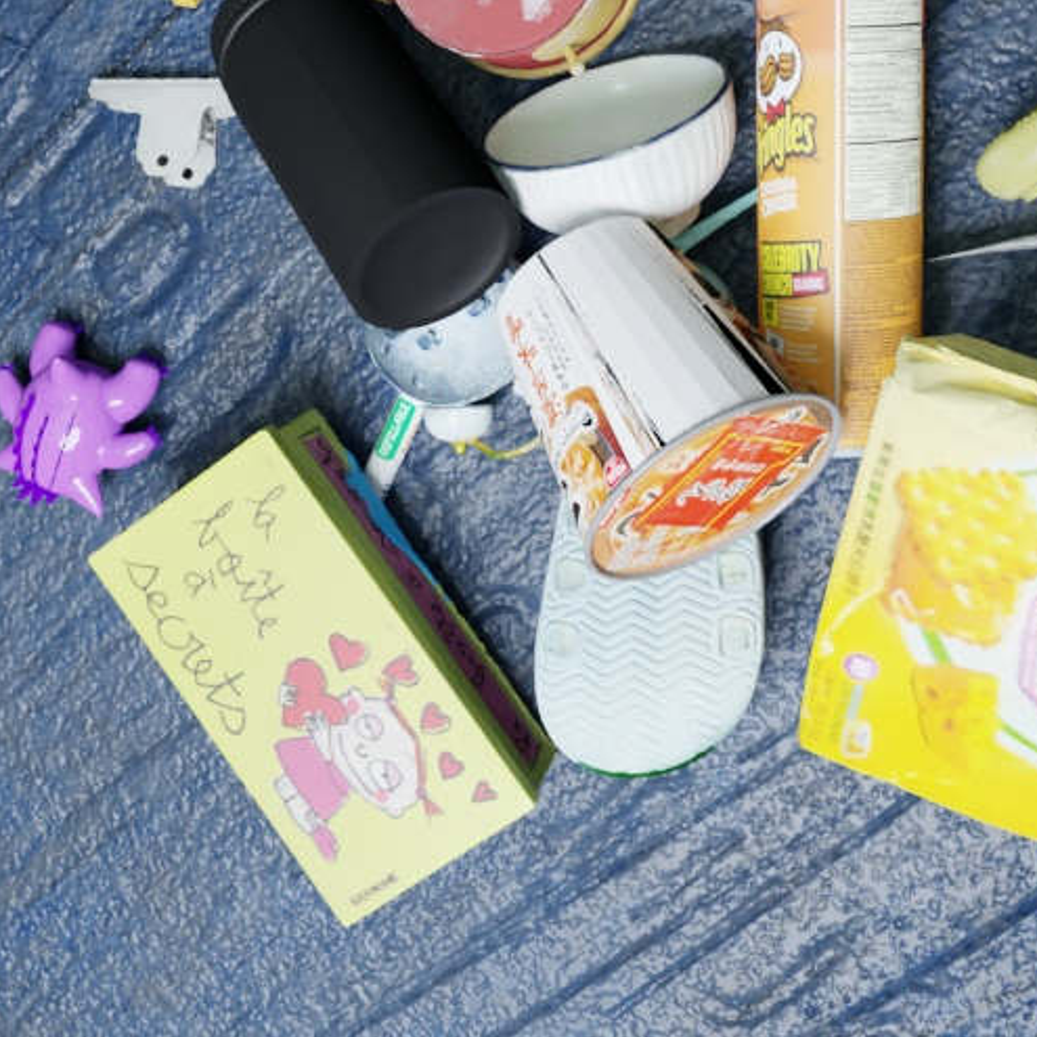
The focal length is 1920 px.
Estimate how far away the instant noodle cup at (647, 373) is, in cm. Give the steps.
Edge pixels: (594, 219), (732, 543)
Physical span parallel to the image plane ≈ 15.3 cm
Apparent span = √((732 − 594)² + (543 − 219)²) = 352 px
Distance = focal length × physical span ÷ apparent span = 1920 × 15.3 ÷ 352 = 83.5 cm
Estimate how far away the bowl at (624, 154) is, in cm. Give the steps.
Edge pixels: (484, 143), (734, 143)
Physical span parallel to the image plane ≈ 11.6 cm
Apparent span = 734 − 484 = 250 px
Distance = focal length × physical span ÷ apparent span = 1920 × 11.6 ÷ 250 = 89.1 cm
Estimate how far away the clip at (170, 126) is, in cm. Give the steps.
Edge pixels: (90, 96), (227, 96)
Physical span parallel to the image plane ≈ 7.2 cm
Apparent span = 227 − 90 = 137 px
Distance = focal length × physical span ÷ apparent span = 1920 × 7.2 ÷ 137 = 100.9 cm
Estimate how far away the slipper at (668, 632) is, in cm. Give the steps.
Edge pixels: (564, 500), (564, 757)
Physical span parallel to the image plane ≈ 12.1 cm
Apparent span = 757 − 500 = 257 px
Distance = focal length × physical span ÷ apparent span = 1920 × 12.1 ÷ 257 = 90.4 cm
